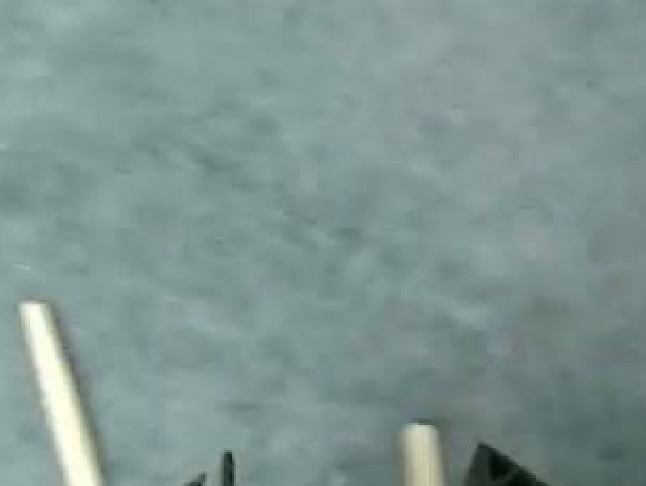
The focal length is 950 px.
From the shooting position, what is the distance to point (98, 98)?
0.201m

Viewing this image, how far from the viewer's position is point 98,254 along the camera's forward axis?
0.195 meters

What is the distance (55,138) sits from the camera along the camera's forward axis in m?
0.199

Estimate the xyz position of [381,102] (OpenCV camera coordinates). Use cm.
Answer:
(1.2, -2.9, 20.5)

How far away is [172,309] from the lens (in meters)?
0.193

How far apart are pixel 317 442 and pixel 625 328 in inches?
2.71

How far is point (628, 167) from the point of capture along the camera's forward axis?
0.677 ft

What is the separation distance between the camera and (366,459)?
190mm

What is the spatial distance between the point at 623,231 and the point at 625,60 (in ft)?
0.123

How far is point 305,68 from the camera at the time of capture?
0.206 metres

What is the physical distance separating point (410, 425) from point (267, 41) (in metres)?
0.086

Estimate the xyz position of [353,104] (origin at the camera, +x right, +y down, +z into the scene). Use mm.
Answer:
(6, -29, 205)

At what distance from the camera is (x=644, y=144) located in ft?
0.681

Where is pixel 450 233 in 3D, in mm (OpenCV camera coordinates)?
(27, -2, 201)

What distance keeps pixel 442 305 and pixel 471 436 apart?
28mm

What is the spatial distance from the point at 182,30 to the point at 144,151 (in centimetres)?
2.7

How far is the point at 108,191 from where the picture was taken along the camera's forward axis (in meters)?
0.197

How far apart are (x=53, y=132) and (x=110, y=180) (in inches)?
0.61
